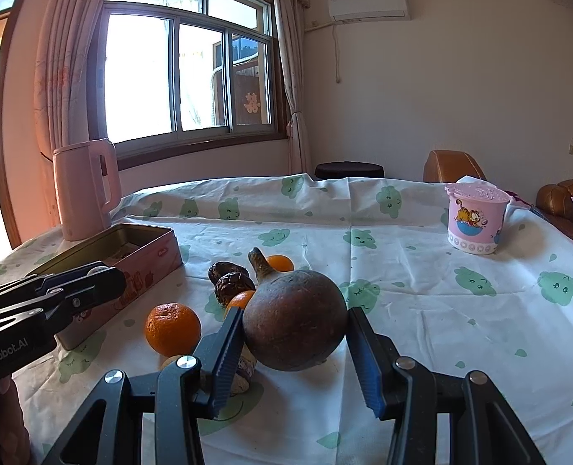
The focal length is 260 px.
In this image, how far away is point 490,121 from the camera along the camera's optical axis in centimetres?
161.5

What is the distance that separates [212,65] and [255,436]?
7.044 ft

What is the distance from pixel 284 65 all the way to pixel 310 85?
1.436 feet

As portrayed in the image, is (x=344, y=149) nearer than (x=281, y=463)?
No

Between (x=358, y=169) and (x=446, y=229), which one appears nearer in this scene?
(x=446, y=229)

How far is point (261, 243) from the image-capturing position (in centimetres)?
36.4

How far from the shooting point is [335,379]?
0.486ft

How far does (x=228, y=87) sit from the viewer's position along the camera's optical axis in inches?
68.92

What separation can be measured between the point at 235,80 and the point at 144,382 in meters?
2.278

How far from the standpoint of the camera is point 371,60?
1.991m

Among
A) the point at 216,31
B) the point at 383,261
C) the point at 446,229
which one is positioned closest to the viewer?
the point at 383,261

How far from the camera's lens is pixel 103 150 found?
1.425 ft

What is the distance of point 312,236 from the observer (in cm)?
37.7

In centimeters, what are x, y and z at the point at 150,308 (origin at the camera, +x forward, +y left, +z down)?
(23.2, 14.2, 7.7)

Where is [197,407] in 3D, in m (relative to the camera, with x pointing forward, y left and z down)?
(0.060, 0.027, 0.051)

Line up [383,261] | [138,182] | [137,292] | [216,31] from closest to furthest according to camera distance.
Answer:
[137,292]
[383,261]
[138,182]
[216,31]

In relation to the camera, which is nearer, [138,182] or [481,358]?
[481,358]

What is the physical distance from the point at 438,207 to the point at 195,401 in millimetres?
449

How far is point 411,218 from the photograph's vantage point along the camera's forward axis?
390 millimetres

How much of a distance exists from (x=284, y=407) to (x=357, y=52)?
2.772 metres

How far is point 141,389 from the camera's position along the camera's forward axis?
62mm

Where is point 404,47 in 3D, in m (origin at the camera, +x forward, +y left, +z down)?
(1.774, -1.087, -1.783)

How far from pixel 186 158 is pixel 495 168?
8.436 ft
